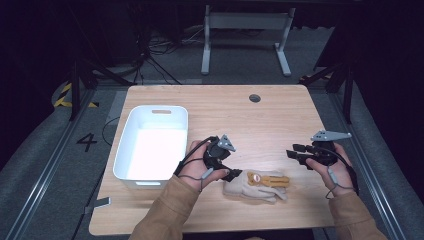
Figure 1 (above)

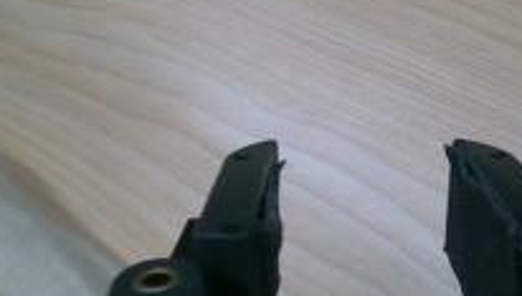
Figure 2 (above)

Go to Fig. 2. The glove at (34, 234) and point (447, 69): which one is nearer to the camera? glove at (34, 234)
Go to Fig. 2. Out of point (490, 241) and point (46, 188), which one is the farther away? point (46, 188)
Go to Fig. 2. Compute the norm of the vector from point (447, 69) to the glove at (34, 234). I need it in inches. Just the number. 6.4
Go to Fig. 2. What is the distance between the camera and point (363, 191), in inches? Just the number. 7.6
